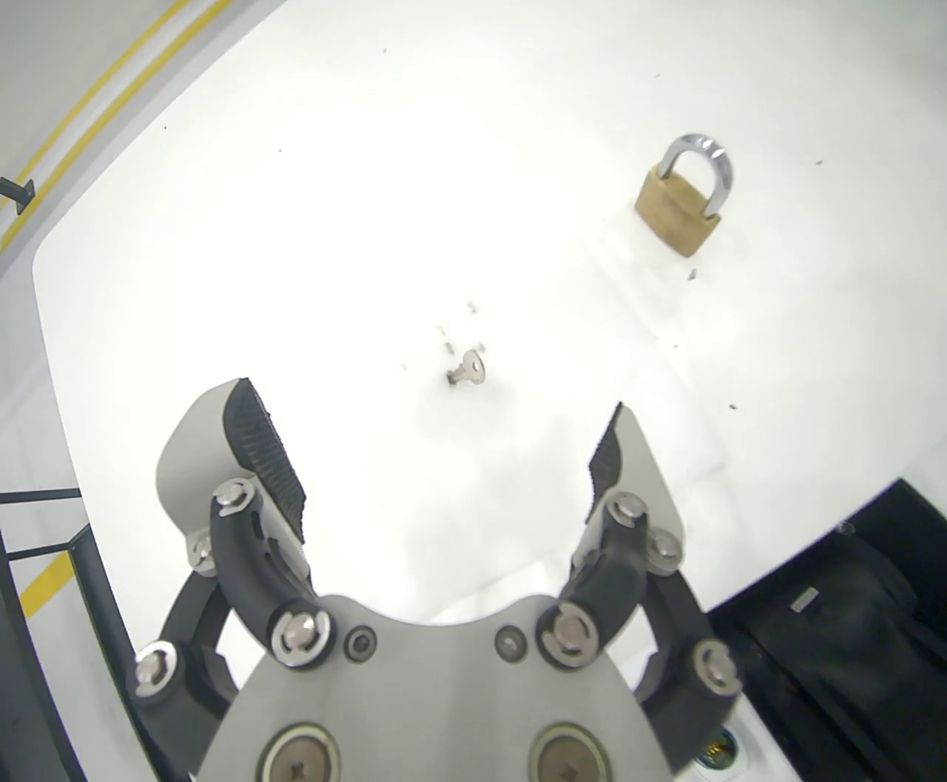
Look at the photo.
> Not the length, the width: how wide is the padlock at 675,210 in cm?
4.0 cm.
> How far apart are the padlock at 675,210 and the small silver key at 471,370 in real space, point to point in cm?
13.7 cm.
